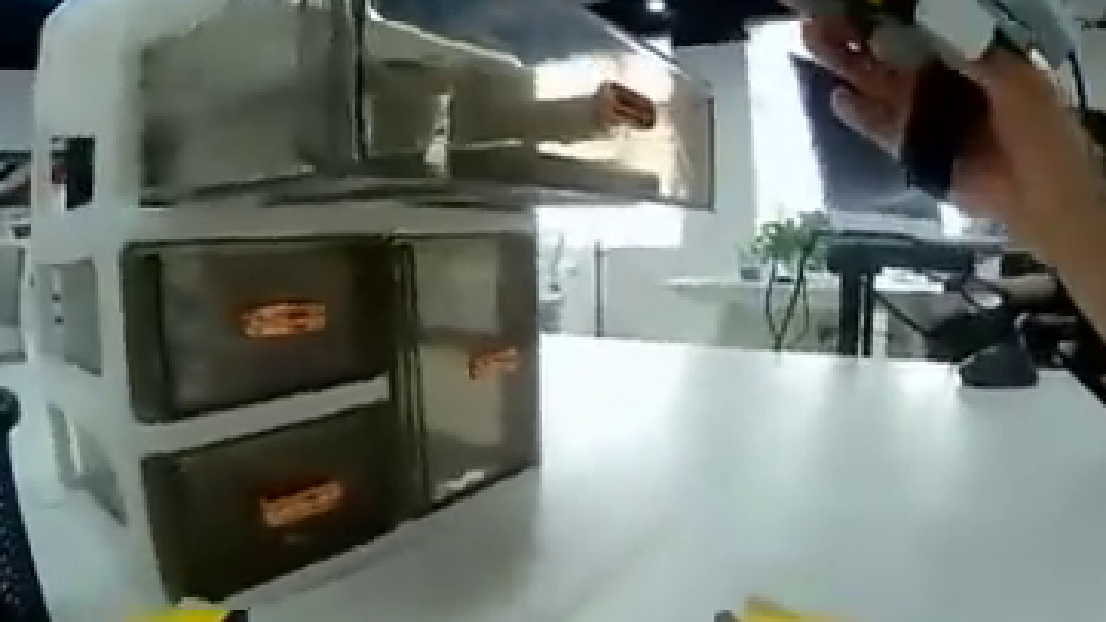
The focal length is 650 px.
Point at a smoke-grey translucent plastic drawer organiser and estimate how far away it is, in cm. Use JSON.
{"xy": [363, 298], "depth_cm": 25.9}
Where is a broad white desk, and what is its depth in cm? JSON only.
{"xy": [960, 605], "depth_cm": 17.4}
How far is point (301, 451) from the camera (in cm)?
23.5
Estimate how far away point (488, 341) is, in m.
0.33
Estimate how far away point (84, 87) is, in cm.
20.4
